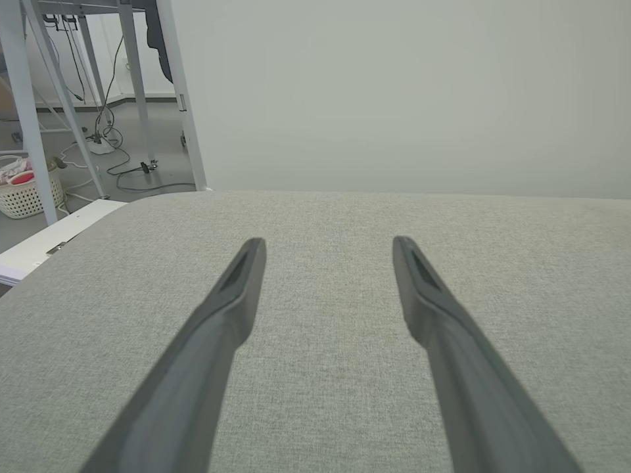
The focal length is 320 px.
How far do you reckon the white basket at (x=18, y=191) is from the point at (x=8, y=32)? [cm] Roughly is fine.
Roughly 62 cm.
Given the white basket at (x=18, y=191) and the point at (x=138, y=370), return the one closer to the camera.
Pretty sure it's the point at (x=138, y=370).
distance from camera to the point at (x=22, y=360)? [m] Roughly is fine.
It's about 0.24 m away.
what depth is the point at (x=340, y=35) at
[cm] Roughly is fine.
Looks like 56 cm.
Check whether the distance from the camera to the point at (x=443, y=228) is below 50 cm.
Yes.
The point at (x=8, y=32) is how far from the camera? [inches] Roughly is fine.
I'd estimate 29 in.
